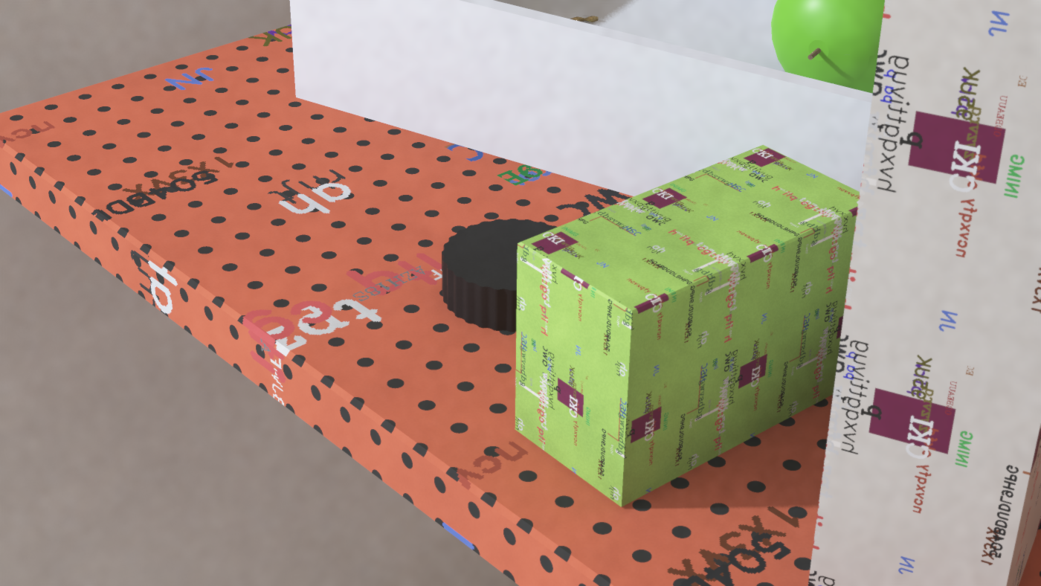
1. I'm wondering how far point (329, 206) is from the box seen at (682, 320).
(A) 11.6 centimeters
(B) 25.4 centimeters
(B) 25.4 centimeters
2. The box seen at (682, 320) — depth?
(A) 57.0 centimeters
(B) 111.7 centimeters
(A) 57.0 centimeters
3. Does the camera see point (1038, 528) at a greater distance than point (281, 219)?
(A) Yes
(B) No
(B) No
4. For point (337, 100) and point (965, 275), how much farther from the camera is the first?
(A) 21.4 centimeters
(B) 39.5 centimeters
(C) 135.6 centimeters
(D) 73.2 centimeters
(B) 39.5 centimeters
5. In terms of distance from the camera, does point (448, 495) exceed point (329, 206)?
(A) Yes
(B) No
(B) No
